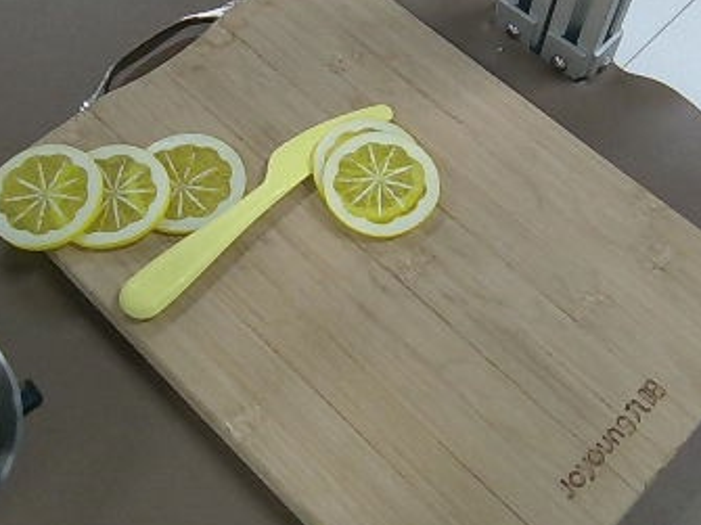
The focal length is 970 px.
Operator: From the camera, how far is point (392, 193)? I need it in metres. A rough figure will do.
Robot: I'd estimate 0.48 metres.
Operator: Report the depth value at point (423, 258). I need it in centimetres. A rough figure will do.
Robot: About 47 centimetres.
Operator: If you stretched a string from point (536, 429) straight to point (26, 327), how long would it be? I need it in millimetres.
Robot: ~243 millimetres
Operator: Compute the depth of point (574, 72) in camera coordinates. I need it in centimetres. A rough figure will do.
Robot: About 53 centimetres from the camera.
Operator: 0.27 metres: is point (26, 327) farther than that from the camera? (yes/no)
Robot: yes
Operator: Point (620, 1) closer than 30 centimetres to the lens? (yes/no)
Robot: no
